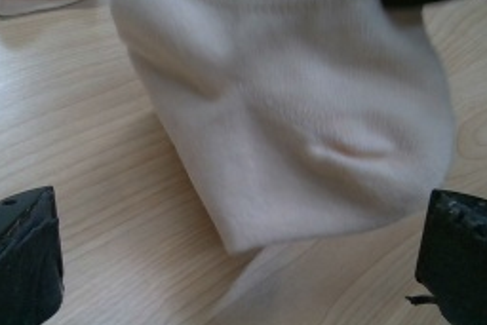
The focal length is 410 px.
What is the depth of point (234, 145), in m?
0.110
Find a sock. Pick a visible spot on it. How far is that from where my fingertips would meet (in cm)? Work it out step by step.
Where the fingertips would meet: pixel (233, 229), depth ≈ 11.4 cm
Sock: pixel (292, 75), depth ≈ 10.1 cm
Forward = object depth - fingertip depth = 10.1 - 11.4 = -1.3 cm
Right of the fingertips ≈ 1.3 cm
Down from the fingertips ≈ -3.8 cm
Distance = sqrt(forward^2 + right^2 + down^2) = sqrt((-1.3)^2 + 1.3^2 + (-3.8)^2) = 4.2 cm
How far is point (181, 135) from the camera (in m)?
0.118
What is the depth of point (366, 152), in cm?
10.1
